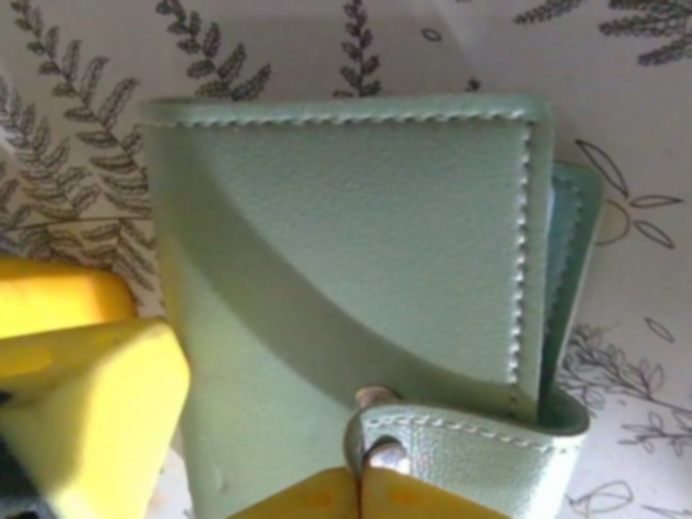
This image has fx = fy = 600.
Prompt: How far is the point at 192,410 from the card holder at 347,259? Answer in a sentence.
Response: Measured point to point, the point at 192,410 and the card holder at 347,259 are 1.9 inches apart.

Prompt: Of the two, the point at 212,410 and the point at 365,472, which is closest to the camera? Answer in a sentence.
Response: Measured from the camera, the closer of the point at 212,410 and the point at 365,472 is the point at 365,472.

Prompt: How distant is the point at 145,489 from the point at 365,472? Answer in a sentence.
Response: The estimated distance from the point at 145,489 to the point at 365,472 is 1.6 inches.

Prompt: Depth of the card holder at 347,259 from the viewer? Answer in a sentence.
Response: The card holder at 347,259 appears at a camera distance of 3.9 inches.

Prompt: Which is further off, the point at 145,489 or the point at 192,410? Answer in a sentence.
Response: Given the point at 145,489 and the point at 192,410, the farther one from the lens is the point at 192,410.

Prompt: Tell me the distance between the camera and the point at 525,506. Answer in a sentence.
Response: The point at 525,506 is at a depth of 4.0 inches.

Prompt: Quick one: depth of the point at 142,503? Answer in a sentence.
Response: The distance between the lens and the point at 142,503 is 3.9 inches.

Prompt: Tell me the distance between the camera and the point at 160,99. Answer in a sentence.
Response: Seen from the camera, the point at 160,99 lies at a depth of 4.6 inches.

